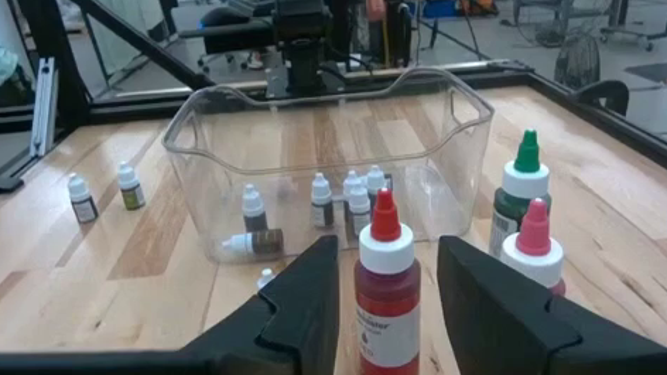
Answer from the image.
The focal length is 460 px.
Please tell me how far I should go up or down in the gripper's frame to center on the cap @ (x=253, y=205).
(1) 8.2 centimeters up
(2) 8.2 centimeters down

2

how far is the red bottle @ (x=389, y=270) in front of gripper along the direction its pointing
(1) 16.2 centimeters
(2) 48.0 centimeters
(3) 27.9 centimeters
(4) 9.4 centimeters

4

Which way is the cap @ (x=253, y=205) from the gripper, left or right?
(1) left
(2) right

1

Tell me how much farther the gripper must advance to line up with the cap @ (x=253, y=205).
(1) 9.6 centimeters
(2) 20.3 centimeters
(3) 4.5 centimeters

2

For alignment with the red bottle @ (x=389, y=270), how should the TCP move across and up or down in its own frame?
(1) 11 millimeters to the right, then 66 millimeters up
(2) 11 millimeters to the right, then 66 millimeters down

2

